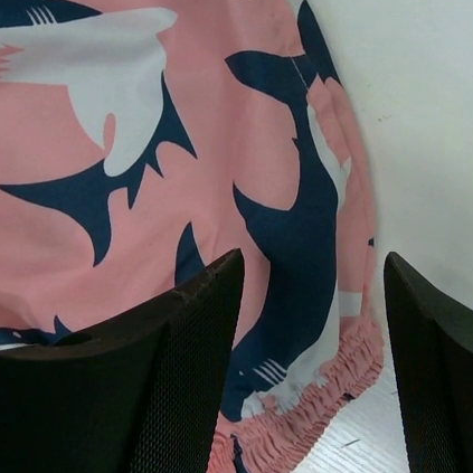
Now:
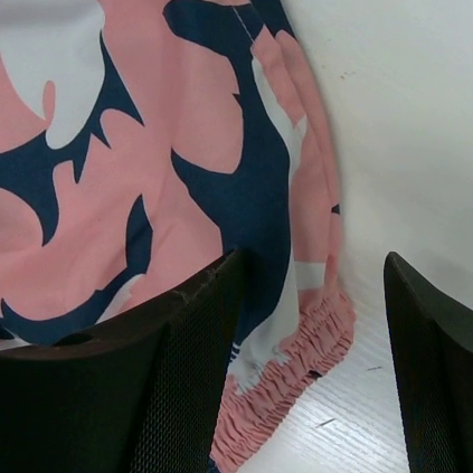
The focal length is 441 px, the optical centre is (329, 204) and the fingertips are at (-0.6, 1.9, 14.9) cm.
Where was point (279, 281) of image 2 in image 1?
[324, 310]
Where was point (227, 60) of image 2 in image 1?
[287, 108]
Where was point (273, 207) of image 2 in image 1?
[322, 242]
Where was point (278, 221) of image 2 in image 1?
[326, 255]
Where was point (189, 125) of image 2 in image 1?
[250, 165]
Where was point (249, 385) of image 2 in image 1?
[290, 405]
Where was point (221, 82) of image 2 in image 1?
[282, 127]
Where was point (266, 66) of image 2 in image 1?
[319, 112]
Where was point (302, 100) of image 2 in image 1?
[347, 142]
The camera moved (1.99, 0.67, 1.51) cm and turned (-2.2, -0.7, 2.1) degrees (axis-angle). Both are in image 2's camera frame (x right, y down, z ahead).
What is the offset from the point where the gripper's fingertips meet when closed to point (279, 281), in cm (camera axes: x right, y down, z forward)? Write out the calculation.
In image 1: (324, 310)
Lens distortion: small
Corrected for the turn = (324, 310) rotated by (2.2, 0.7, -2.1) degrees = (333, 292)
Shift in x = 333 - 279 = 54 px
Pixels from centre = 333 - 329 = 4 px
Depth = (focal length * move right - pixels from centre * move ahead) / shift = (441 * 1.99 - 4 * 1.51) / 54 = (877.59 - 6.04) / 54 = 871.55 / 54 = 16.1 cm
Right of the camera = (x - centre x) * depth / focal length = (279 - 329) * 16.1 / 441 = -1.8 cm
Down from the camera = (y - centre y) * depth / focal length = (281 - 204) * 16.1 / 441 = 2.8 cm
Offset = (right, down, depth) - fingertips = (-1.8, 2.8, 16.1) - (-0.6, 1.9, 14.9) = (-1.2, 0.9, 1.2) cm
If I closed now, would that point be between the fingertips? maybe
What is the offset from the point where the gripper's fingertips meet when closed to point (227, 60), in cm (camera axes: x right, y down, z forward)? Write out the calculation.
In image 1: (287, 108)
Lens distortion: small
Corrected for the turn = (287, 108) rotated by (2.2, 0.7, -2.1) degrees = (288, 92)
Shift in x = 288 - 227 = 61 px
Pixels from centre = 288 - 329 = -41 px
Depth = (focal length * move right - pixels from centre * move ahead) / shift = (441 * 1.99 - (-41) * 1.51) / 61 = (877.59 - (-61.91)) / 61 = 939.5 / 61 = 15.4 cm
Right of the camera = (x - centre x) * depth / focal length = (227 - 329) * 15.4 / 441 = -3.6 cm
Down from the camera = (y - centre y) * depth / focal length = (60 - 204) * 15.4 / 441 = -5.0 cm
Offset = (right, down, depth) - fingertips = (-3.6, -5.0, 15.4) - (-0.6, 1.9, 14.9) = (-3.0, -6.9, 0.5) cm
If I closed now, would that point be between the fingertips? no
